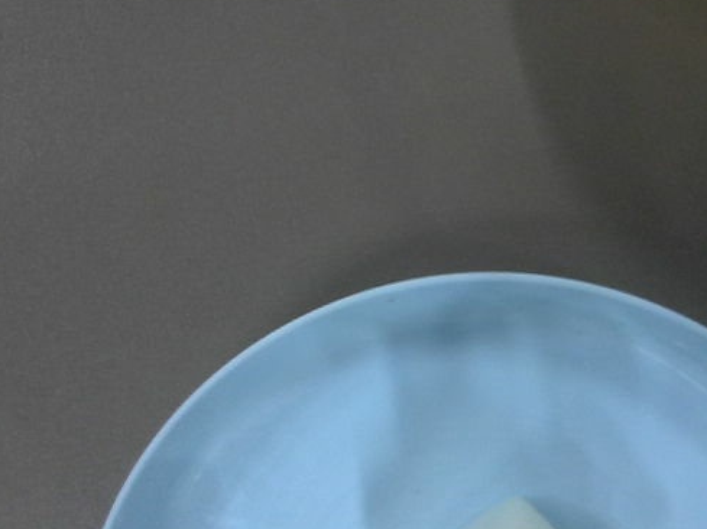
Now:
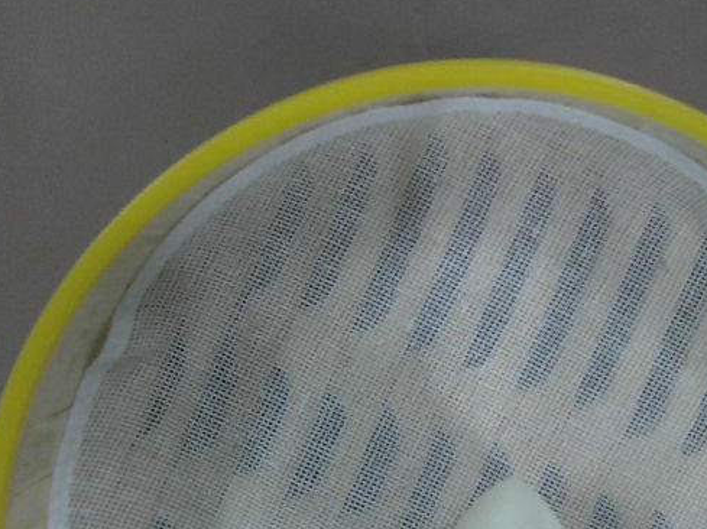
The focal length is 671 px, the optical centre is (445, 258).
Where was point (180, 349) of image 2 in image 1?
out of view
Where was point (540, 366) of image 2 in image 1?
out of view
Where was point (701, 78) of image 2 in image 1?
out of view
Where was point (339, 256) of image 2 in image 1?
out of view
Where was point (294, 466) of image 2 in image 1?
out of view
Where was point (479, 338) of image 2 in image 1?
out of view
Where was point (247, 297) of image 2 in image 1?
out of view
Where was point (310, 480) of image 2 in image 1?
out of view
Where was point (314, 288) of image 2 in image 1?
out of view
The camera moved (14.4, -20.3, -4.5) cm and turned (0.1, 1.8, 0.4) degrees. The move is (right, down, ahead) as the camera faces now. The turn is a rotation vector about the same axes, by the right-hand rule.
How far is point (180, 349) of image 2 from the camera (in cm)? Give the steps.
Match in image 1: out of view, so can't triangulate
Depth by eye ≈ 17.8 cm
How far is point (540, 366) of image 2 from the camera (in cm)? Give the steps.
Match in image 1: out of view, so can't triangulate
Depth by eye ≈ 18.0 cm
